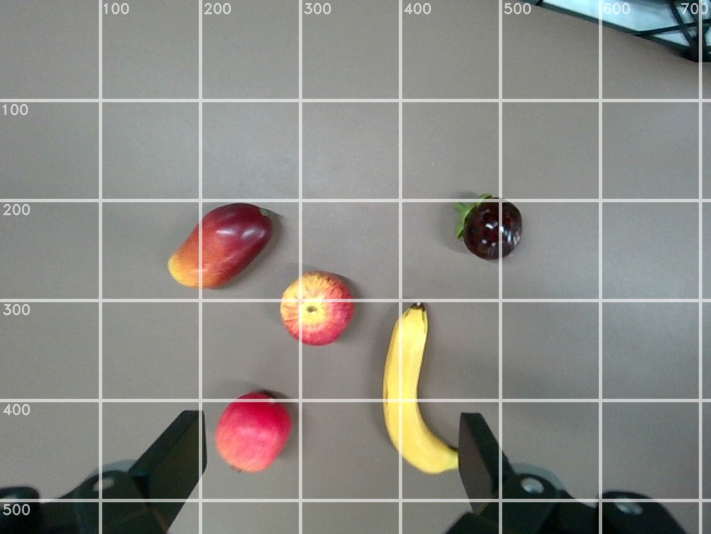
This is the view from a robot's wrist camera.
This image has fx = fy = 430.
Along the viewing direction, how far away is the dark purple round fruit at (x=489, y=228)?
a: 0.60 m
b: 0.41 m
b
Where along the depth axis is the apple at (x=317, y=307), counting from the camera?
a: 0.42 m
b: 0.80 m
a
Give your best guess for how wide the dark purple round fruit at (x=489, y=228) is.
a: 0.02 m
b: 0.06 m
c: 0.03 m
b
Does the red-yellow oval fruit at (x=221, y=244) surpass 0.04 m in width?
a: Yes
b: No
a
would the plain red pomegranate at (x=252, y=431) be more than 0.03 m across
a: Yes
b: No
a
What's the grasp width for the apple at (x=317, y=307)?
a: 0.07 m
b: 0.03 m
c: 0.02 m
a
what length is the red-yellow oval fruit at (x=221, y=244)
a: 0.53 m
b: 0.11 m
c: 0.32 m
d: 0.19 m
b
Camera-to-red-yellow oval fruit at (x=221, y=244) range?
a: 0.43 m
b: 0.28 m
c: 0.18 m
a
